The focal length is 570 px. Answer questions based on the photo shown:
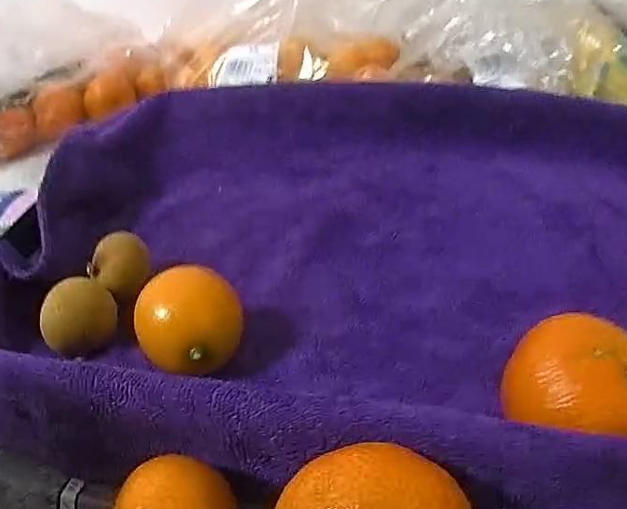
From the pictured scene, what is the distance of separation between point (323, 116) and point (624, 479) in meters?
0.231

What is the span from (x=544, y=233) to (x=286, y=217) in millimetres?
106

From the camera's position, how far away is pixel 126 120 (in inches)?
11.57

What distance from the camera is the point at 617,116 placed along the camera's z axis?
24.4cm

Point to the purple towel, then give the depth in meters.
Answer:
[406,215], 0.235 meters

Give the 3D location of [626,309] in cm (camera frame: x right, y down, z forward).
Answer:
(10.5, 1.5, 17.3)

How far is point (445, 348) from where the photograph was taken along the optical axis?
171 millimetres

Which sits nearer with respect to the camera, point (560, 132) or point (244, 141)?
point (560, 132)

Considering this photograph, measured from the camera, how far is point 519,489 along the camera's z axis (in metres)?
0.108

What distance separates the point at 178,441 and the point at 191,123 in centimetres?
21.2

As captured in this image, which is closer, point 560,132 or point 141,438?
point 141,438

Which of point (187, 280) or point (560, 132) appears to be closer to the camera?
point (187, 280)

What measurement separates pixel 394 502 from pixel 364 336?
91 mm

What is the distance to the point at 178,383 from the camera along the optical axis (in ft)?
0.428

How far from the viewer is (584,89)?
282 millimetres

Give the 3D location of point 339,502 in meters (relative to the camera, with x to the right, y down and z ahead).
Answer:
(0.004, 0.042, 0.092)

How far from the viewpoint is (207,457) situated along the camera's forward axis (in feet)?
0.421

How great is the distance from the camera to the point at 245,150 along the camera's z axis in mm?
295
